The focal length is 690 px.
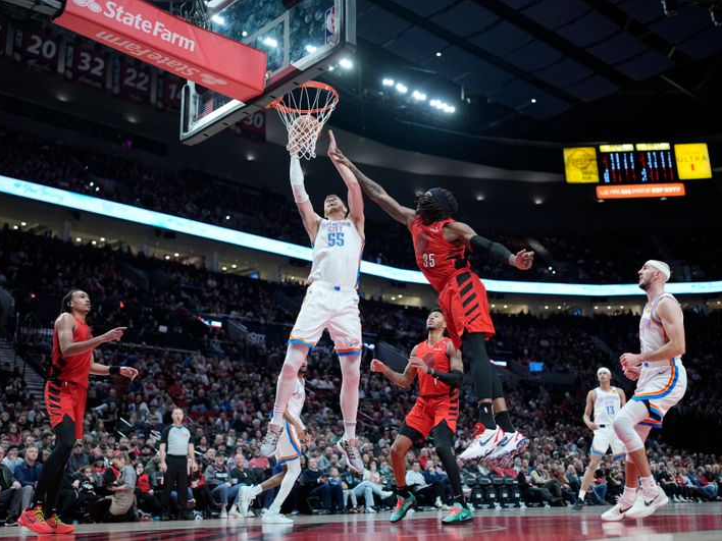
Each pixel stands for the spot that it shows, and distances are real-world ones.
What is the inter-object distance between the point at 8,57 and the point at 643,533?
25.2 metres

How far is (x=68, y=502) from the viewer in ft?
33.9

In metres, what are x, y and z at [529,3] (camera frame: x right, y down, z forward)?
(4.86, -7.69, 20.09)

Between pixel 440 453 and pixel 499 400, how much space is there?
1365 mm

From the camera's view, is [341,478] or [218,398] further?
[218,398]

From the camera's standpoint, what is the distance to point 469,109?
34.7m

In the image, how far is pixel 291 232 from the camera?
1388 inches

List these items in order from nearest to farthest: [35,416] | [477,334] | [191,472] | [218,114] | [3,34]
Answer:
1. [477,334]
2. [218,114]
3. [191,472]
4. [35,416]
5. [3,34]

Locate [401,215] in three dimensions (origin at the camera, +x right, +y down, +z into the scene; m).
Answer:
(0.38, -0.51, 6.50)

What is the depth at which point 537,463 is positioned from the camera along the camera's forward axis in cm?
1873

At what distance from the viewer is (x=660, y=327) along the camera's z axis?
667 cm

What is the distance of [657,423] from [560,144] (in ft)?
103

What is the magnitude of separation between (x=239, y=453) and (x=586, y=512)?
664 centimetres

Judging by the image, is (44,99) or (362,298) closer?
(44,99)

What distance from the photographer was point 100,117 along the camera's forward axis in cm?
3055

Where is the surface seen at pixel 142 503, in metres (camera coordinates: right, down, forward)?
(-3.64, 3.88, 11.49)

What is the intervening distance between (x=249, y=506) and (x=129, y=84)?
19.6 m

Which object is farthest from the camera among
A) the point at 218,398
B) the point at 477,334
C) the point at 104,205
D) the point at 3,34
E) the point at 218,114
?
the point at 104,205

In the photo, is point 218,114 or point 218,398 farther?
point 218,398

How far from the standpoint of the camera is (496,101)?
27975 mm

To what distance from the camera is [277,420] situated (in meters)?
6.70

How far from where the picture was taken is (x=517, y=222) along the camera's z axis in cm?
4258

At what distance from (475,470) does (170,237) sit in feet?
65.7
